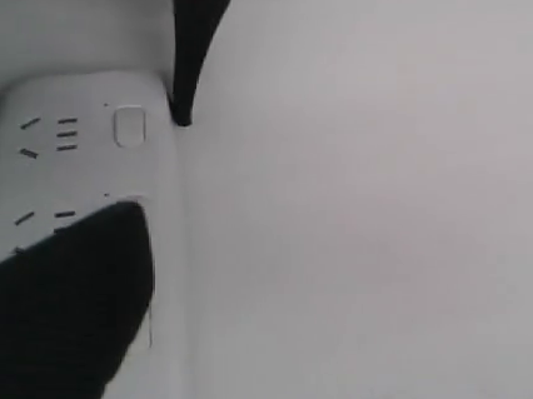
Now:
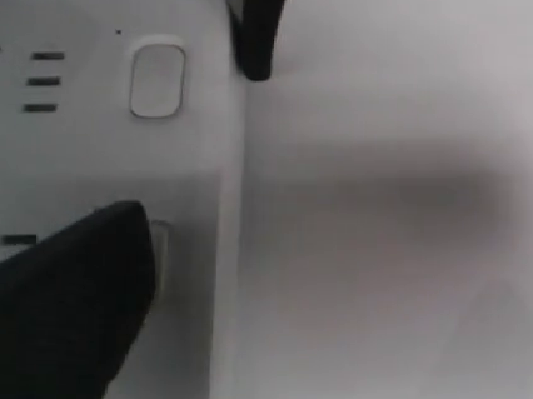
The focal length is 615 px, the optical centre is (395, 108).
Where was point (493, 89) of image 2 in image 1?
[320, 120]
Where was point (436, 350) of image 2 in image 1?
[298, 260]
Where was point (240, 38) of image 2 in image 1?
[173, 103]
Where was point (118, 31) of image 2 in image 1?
[105, 104]
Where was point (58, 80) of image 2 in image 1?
[75, 132]
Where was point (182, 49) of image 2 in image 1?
[141, 110]
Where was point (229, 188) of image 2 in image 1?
[174, 182]
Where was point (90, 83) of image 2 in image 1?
[93, 132]
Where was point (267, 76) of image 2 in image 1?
[189, 124]
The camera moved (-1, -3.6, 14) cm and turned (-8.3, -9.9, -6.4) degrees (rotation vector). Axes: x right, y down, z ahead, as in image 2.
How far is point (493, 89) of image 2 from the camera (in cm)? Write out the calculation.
In image 1: (320, 120)
Lens distortion: small
Without the rotation = (320, 120) rotated by (8.3, 9.9, 6.4) degrees = (431, 28)
Parallax in x = 431 - 493 = -62 px
Pixels from centre = 431 - 395 = 36 px
Depth = (focal length · move right - pixels from centre · move ahead) / parallax = (615 · (-1) - 36 · 14) / (-62) = (-615 - 504) / (-62) = -1119 / (-62) = 18.0 cm
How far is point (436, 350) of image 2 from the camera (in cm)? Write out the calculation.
In image 1: (298, 260)
Lens distortion: small
Without the rotation = (298, 260) rotated by (8.3, 9.9, 6.4) degrees = (395, 161)
Parallax in y = 161 - 350 = -189 px
Pixels from centre = 161 - 108 = 53 px
Depth = (focal length · move down - pixels from centre · move ahead) / parallax = (615 · (-3.6) - 53 · 14) / (-189) = (-2214 - 742) / (-189) = -2956 / (-189) = 15.6 cm
